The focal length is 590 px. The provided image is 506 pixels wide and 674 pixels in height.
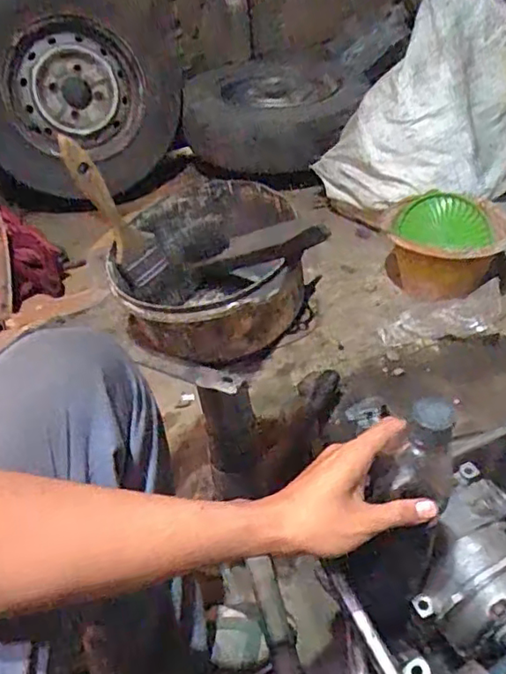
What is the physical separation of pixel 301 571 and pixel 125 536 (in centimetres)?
50.3

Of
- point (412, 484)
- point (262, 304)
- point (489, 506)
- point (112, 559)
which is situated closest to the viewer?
point (112, 559)

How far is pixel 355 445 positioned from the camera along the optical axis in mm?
452

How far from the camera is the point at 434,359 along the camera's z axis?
1.113 metres

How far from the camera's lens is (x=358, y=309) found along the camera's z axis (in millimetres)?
1234

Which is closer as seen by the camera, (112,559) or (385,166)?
(112,559)

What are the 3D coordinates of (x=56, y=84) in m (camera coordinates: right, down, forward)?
(-0.479, -0.618, 1.444)

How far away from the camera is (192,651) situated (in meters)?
0.630

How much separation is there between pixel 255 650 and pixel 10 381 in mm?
460

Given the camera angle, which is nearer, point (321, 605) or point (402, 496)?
point (402, 496)

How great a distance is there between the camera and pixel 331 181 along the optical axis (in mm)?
1396

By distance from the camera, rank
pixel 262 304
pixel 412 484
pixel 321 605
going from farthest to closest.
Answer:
pixel 321 605 > pixel 262 304 > pixel 412 484

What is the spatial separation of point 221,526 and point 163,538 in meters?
0.041

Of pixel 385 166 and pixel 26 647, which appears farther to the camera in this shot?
pixel 385 166

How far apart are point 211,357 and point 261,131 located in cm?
122.8

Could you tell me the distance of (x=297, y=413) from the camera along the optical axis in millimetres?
958

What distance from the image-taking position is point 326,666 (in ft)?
2.320

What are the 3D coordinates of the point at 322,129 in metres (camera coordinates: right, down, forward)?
(0.197, -0.588, 1.660)

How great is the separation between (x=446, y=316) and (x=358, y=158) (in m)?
0.432

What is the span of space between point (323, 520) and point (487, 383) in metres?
0.717

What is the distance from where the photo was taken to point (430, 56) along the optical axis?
123.7cm

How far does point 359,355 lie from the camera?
3.699ft

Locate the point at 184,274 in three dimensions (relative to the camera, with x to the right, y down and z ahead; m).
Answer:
(-0.068, -0.062, 0.584)
